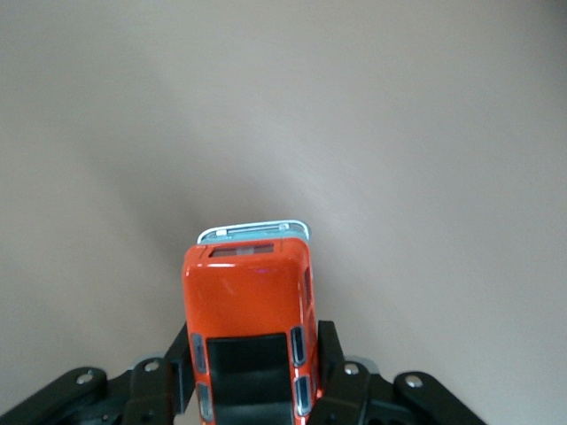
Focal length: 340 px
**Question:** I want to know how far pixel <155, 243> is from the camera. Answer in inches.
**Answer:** 10.3 inches

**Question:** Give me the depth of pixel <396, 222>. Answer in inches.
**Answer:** 10.5 inches

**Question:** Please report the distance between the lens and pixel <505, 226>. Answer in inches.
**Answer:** 10.6 inches

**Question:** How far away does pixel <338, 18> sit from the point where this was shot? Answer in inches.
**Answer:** 10.2 inches

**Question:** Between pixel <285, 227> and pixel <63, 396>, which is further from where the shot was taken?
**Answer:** pixel <285, 227>

